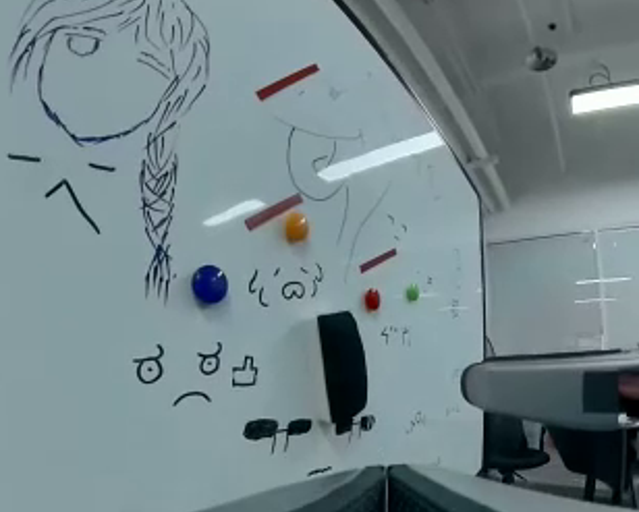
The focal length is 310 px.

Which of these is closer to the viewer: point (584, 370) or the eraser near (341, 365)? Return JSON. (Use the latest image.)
{"result": "point (584, 370)"}
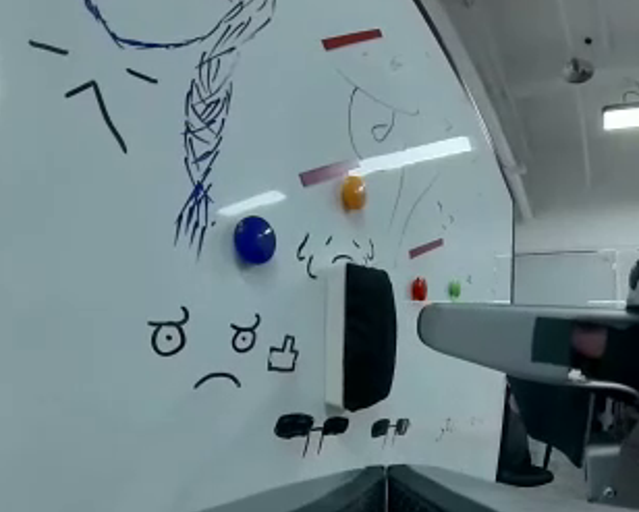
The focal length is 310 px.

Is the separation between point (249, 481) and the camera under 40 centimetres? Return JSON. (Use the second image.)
{"result": true}
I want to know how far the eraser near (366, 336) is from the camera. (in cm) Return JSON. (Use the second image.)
{"result_cm": 22.9}
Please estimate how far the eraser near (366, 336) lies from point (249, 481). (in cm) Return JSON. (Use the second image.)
{"result_cm": 13.2}
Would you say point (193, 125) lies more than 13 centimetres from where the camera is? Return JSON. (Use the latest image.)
{"result": true}
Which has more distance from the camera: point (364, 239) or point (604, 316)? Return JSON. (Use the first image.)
{"result": "point (604, 316)"}
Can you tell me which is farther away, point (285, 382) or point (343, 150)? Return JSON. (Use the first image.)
{"result": "point (343, 150)"}
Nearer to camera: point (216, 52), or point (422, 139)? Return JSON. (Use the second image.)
{"result": "point (216, 52)"}
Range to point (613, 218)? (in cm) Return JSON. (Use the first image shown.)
{"result_cm": 214.5}
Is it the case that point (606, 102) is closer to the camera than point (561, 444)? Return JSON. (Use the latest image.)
{"result": false}
